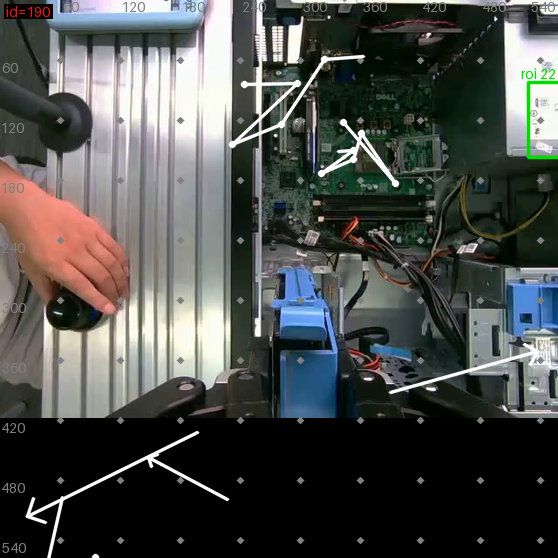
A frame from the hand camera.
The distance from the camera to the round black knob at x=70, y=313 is 42.2 cm.
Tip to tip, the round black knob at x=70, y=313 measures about 6.2 cm.
